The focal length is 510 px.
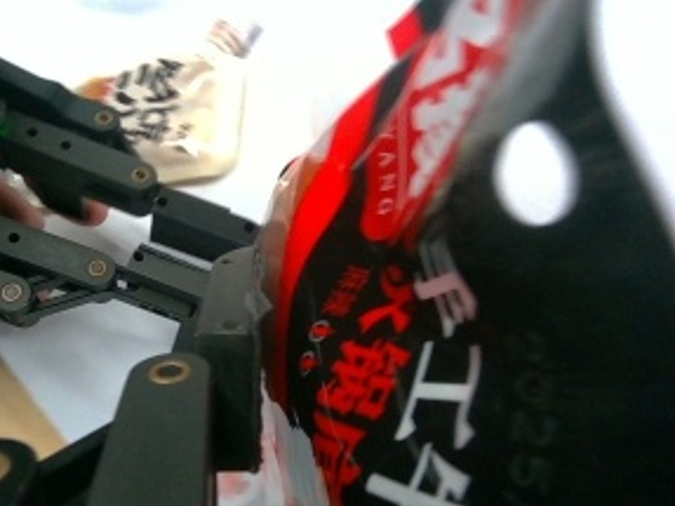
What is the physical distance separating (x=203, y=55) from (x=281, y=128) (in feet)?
0.201

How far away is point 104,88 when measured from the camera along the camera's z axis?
243 millimetres

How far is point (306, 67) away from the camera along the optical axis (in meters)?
0.225

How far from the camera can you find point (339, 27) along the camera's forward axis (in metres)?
0.229

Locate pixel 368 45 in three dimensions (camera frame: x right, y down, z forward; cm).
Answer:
(1.2, -8.6, 21.7)

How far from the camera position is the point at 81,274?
0.132 m

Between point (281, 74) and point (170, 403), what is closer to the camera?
point (170, 403)

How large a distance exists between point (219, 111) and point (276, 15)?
68 mm

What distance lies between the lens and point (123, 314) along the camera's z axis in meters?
0.196

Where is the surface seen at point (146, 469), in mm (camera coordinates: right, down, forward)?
(-21, 24, 54)

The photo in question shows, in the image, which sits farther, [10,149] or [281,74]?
[281,74]

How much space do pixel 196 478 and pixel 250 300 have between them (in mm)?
41

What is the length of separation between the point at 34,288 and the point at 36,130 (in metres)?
0.053

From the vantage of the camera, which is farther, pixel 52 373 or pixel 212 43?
pixel 212 43

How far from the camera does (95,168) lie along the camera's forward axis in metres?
0.150

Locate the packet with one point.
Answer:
[389,333]

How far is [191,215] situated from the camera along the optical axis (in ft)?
0.498

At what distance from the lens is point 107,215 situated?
204 mm
